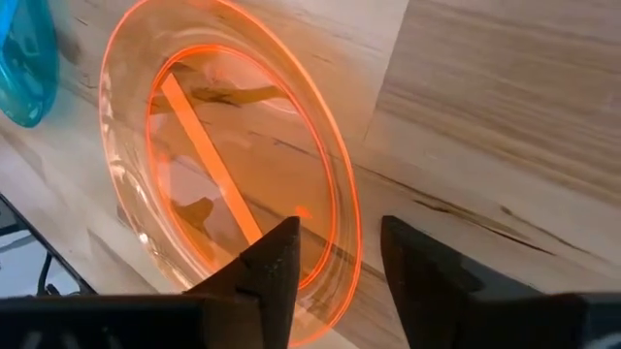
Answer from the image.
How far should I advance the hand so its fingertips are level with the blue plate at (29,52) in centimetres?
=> 11.8
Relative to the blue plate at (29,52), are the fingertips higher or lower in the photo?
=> lower
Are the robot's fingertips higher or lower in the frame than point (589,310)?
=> higher
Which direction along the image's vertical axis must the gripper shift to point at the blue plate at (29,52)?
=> up
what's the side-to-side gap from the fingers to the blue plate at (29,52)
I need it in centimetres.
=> 19.5 left
